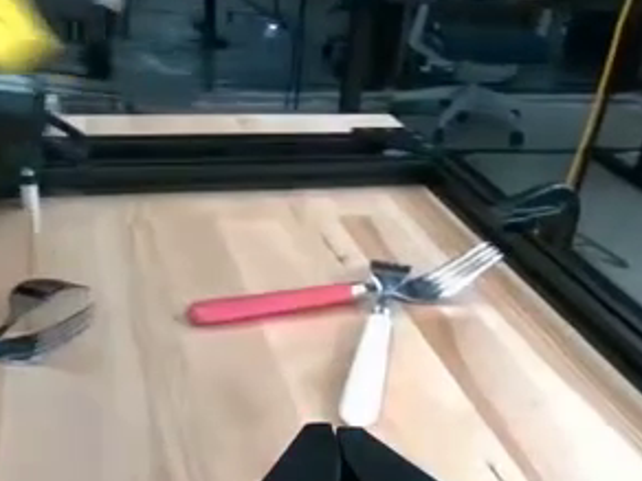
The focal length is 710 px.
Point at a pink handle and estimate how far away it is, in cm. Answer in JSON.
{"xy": [229, 308], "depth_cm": 39.8}
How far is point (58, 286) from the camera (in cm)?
40.1
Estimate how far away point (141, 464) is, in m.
0.30
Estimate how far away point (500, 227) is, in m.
0.50
